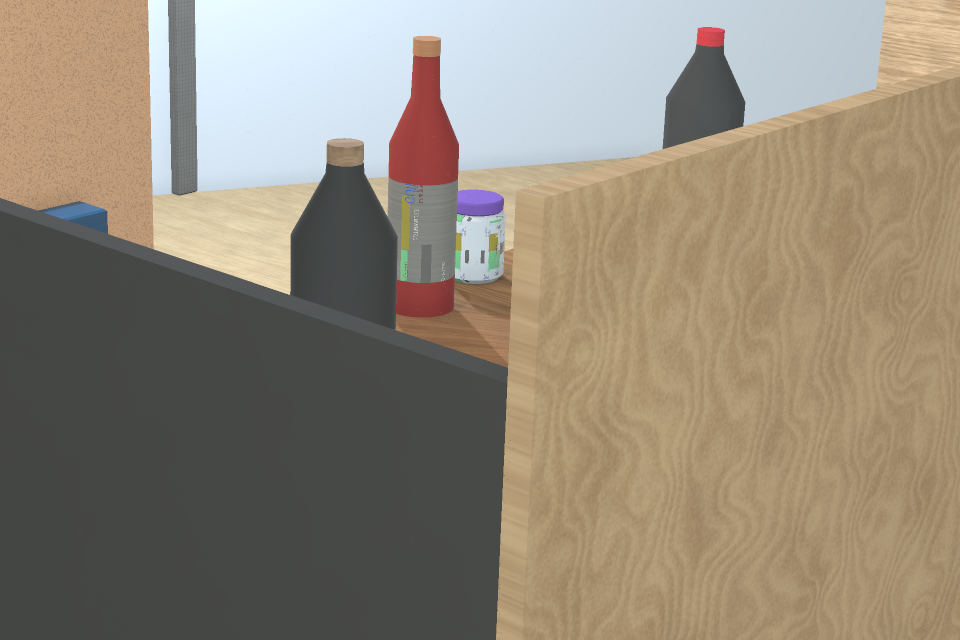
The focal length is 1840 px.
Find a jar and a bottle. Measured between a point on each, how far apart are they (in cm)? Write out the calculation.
Jar: at (479, 236), depth ~ 212.5 cm
Bottle: at (424, 191), depth ~ 197.5 cm
Offset across the image ~ 7.2 cm
Depth offset = 212.5 - 197.5 = 15.0 cm
Straight-line distance = sqrt(offset across the image**2 + depth offset**2) = sqrt(7.2**2 + 15.0**2) = 16.6 cm
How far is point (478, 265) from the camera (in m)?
2.137
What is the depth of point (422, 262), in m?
2.002
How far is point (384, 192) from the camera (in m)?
4.820
